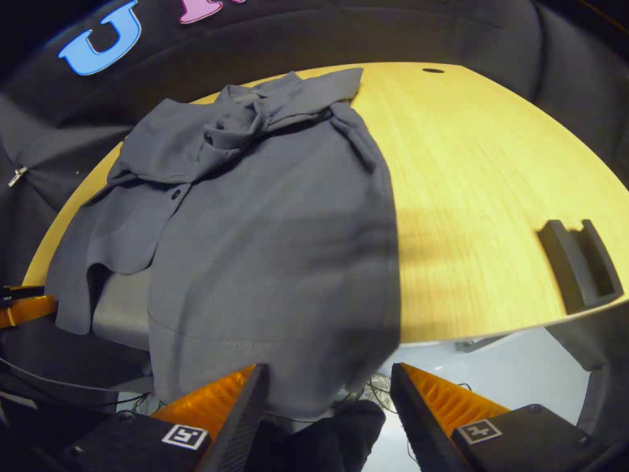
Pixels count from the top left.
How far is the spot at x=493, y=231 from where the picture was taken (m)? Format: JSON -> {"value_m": 0.158}
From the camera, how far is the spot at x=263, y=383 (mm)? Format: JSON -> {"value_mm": 115}
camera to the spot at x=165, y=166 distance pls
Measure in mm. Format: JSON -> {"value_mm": 269}
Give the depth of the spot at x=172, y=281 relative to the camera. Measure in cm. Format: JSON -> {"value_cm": 18.2}
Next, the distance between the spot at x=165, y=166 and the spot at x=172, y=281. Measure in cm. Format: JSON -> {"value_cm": 17.7}
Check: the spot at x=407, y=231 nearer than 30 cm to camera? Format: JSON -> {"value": true}
